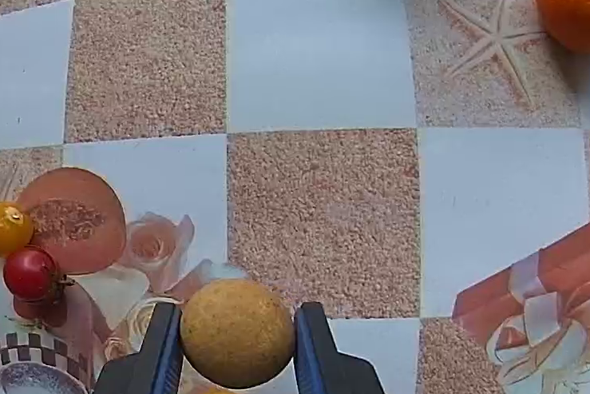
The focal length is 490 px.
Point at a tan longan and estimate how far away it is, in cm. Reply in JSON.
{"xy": [238, 341], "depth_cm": 10.1}
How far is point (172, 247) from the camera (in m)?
0.173
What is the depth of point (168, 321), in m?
0.108
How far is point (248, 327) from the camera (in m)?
0.102
